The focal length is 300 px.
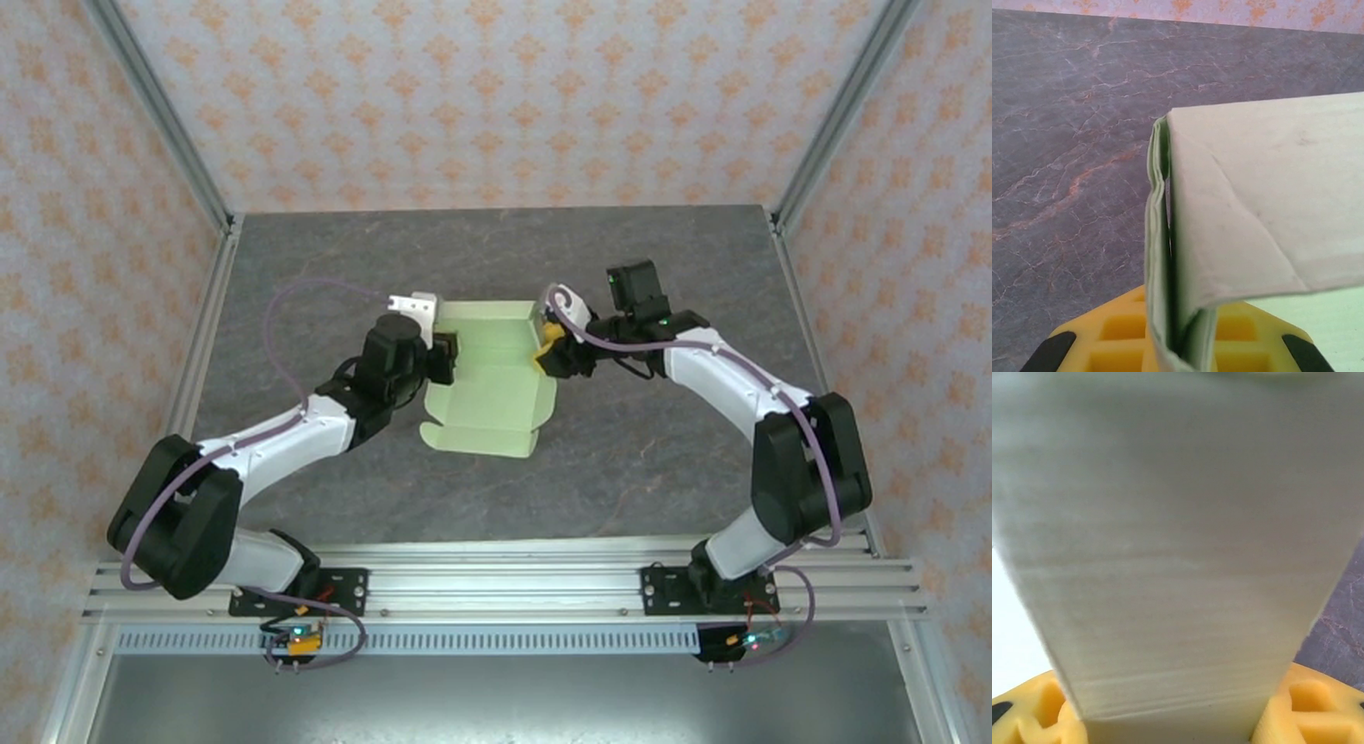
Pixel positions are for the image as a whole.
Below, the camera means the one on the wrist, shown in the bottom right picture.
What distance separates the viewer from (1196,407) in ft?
0.118

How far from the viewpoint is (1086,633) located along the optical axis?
51mm

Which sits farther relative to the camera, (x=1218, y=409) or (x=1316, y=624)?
(x=1316, y=624)

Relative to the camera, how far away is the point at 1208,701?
6.5 centimetres

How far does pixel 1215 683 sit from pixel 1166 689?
0.033 feet

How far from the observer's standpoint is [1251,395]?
3.6 centimetres

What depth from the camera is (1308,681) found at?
0.234 feet

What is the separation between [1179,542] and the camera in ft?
0.146

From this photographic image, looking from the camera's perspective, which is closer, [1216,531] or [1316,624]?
[1216,531]

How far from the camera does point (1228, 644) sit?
0.057 metres

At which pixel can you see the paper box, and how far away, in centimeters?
[1180,550], 4.5 centimeters

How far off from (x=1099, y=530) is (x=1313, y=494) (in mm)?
31

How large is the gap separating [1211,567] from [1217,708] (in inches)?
1.46

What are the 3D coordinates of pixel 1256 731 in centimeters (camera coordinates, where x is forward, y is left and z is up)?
(6.3, -1.6, -3.6)

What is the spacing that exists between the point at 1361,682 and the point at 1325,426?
0.791 ft

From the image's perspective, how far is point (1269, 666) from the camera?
61mm

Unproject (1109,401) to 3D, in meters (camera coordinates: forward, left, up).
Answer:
(0.034, 0.008, 0.018)
